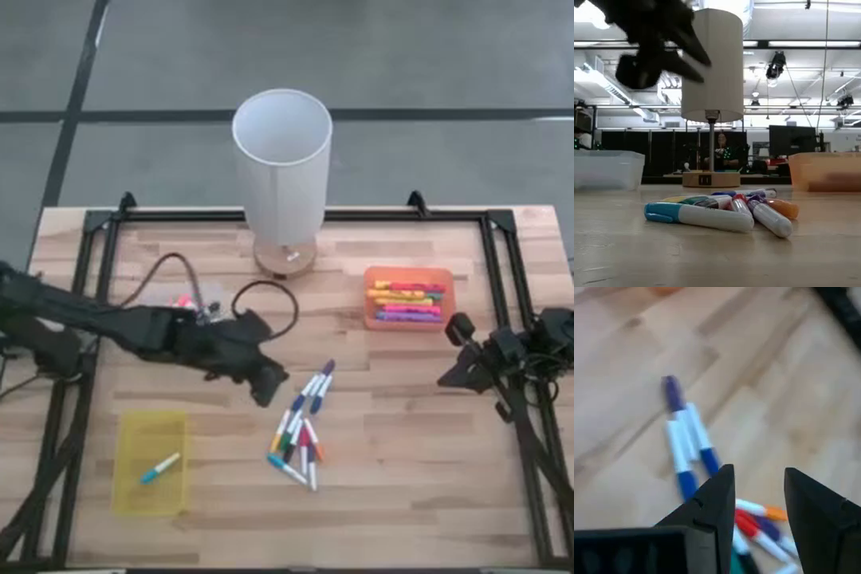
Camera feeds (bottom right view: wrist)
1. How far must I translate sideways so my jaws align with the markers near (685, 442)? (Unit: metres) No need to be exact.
Left 0.06 metres.
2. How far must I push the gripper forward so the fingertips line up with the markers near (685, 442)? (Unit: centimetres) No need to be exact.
Around 14 centimetres.
